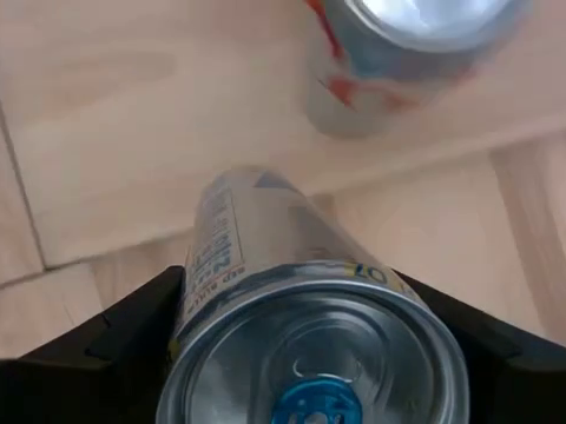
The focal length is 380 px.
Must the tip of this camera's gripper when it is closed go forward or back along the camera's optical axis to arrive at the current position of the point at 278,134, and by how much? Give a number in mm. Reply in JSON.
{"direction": "forward", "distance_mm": 126}

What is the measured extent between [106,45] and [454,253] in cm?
26.8

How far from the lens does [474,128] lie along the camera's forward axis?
0.236m

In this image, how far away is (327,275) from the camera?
0.221 ft

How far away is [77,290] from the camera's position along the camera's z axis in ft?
0.902

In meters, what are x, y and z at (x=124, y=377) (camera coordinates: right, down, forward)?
(-0.026, 0.027, 0.061)

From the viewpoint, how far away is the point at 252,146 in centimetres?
23.6

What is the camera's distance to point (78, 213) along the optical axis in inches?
9.48

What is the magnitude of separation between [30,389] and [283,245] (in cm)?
5.1

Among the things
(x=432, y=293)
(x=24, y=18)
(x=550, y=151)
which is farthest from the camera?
(x=550, y=151)

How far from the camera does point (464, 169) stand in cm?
26.7

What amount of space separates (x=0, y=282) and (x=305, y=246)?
0.985 ft

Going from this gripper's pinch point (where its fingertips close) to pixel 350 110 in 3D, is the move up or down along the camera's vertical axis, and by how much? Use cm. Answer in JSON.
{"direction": "up", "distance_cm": 8.1}

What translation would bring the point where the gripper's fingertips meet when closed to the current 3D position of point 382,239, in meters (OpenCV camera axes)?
(0.067, 0.000, 0.161)

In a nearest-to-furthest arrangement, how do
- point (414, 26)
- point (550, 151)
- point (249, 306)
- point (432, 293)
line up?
point (249, 306)
point (432, 293)
point (414, 26)
point (550, 151)

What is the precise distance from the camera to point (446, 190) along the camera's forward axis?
0.268m

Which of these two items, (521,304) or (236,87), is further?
(521,304)

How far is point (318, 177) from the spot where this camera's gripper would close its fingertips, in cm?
13.5

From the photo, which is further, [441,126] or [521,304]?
[521,304]

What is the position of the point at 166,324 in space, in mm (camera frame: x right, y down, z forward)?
(-25, 24, 80)

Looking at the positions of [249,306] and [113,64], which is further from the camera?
[113,64]

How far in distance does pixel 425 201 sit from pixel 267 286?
227 millimetres

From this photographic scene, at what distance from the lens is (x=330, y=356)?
7.2cm

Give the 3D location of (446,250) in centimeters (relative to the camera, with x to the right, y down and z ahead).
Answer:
(11.1, 2.6, 27.0)

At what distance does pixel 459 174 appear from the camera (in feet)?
0.878

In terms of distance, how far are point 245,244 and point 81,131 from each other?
0.206 m

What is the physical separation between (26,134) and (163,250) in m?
0.120
